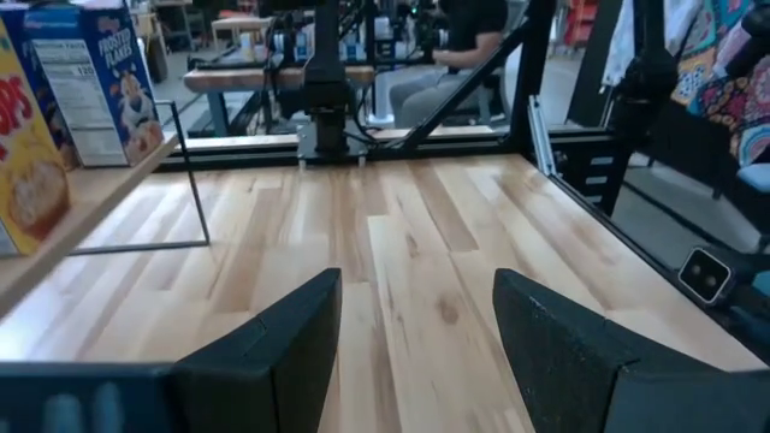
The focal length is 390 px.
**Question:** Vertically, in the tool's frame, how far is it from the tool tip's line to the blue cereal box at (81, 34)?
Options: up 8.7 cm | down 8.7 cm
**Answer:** up 8.7 cm

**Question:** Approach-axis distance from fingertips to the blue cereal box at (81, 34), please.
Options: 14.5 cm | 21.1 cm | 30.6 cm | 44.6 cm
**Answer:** 21.1 cm

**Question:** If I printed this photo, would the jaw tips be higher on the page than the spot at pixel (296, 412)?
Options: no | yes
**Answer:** yes

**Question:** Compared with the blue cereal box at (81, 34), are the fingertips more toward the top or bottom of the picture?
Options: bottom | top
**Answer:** bottom

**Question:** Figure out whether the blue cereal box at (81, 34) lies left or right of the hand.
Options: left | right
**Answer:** left

